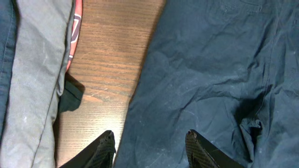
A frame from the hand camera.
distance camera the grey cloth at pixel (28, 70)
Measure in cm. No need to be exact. Approximately 22 cm.
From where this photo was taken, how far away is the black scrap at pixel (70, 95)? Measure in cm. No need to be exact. Depth: 26 cm.
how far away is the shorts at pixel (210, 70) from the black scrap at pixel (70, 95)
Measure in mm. ~268 mm
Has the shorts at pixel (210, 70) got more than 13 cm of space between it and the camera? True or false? True
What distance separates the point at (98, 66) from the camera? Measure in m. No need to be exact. The camera is 0.28 m from the point at (98, 66).
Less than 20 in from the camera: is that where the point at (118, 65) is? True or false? True
